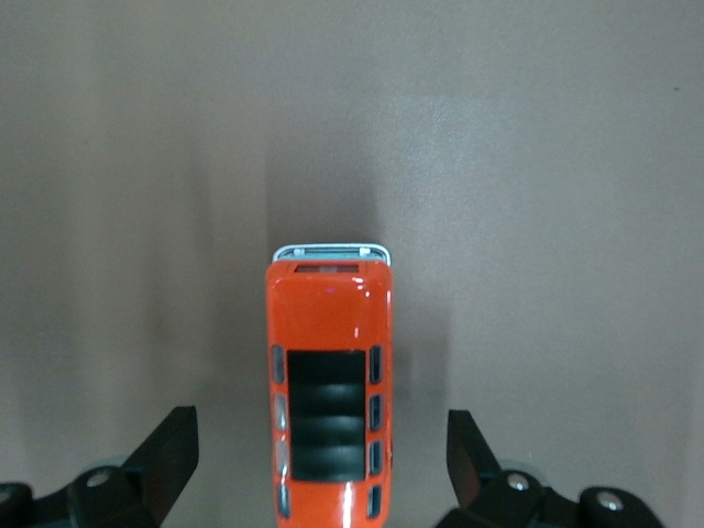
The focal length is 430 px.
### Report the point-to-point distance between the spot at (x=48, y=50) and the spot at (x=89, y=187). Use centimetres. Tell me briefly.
They're about 6.0 cm apart.

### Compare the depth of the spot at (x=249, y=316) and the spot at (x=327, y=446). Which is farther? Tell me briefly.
The spot at (x=249, y=316) sits farther back.

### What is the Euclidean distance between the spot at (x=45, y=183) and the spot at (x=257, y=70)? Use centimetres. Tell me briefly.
~10.9 cm

